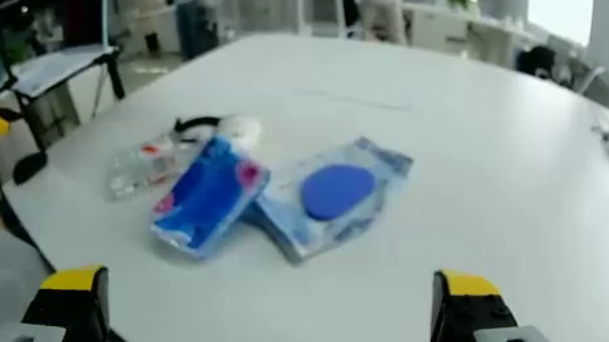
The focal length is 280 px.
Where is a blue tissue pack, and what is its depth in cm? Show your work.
Position in the image: (222, 181)
Endpoints: (171, 244), (245, 153)
Size in pixels = √((245 − 171)² + (244 − 153)²) = 117 px
Actual size ≈ 13.5 cm
Depth = focal length × actual size ÷ size in pixels = 280 × 13.5 ÷ 117 = 32.3 cm
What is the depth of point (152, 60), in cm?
426.1
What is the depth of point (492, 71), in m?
0.726
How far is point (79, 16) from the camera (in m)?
0.630
